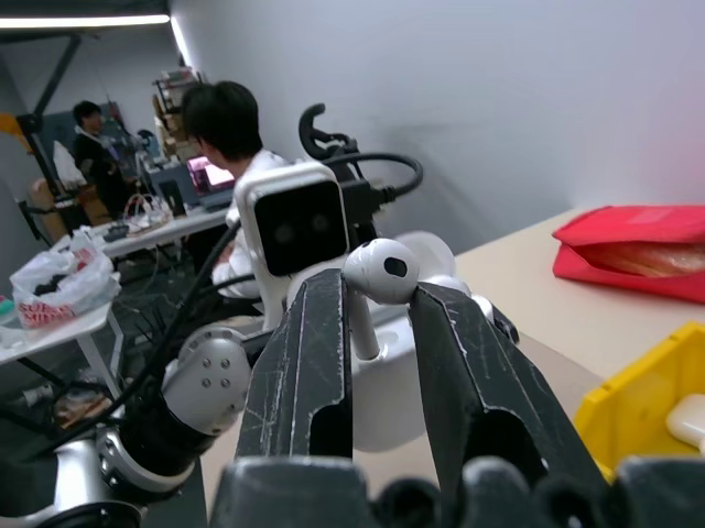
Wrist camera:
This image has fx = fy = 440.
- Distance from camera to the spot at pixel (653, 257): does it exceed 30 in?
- no
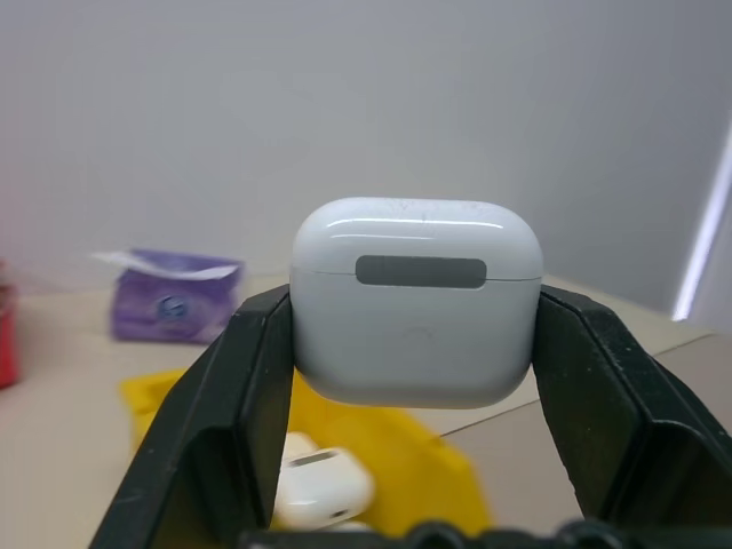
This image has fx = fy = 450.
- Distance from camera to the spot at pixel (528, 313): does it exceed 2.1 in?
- yes
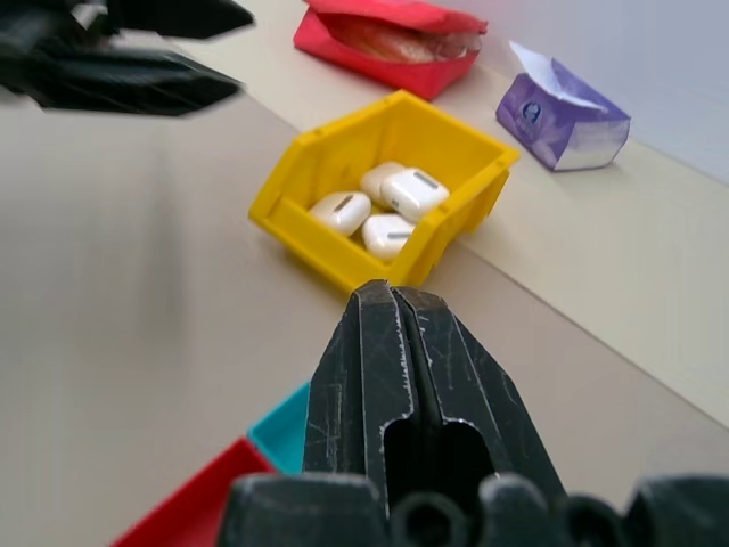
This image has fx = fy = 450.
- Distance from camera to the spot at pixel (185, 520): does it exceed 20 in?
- no
